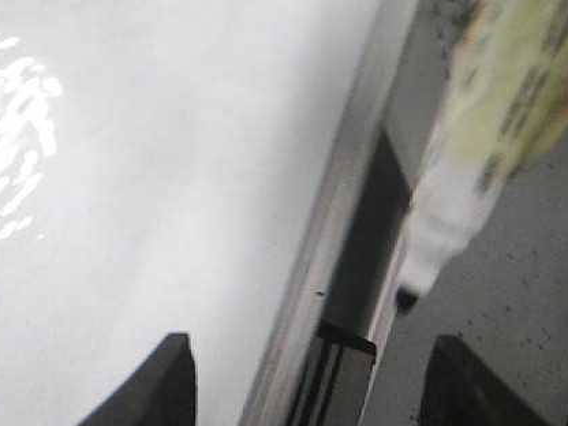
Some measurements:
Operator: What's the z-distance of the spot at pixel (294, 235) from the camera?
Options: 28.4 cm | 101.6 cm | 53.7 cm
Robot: 28.4 cm
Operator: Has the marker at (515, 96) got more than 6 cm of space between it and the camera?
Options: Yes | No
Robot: Yes
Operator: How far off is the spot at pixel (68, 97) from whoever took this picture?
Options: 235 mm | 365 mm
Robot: 235 mm
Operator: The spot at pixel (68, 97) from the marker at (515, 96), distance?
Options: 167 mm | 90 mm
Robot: 167 mm
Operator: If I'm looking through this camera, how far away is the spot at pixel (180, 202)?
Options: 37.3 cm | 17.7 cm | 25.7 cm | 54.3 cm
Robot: 25.7 cm
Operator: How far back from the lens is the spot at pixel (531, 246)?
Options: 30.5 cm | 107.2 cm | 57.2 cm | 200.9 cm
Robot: 107.2 cm
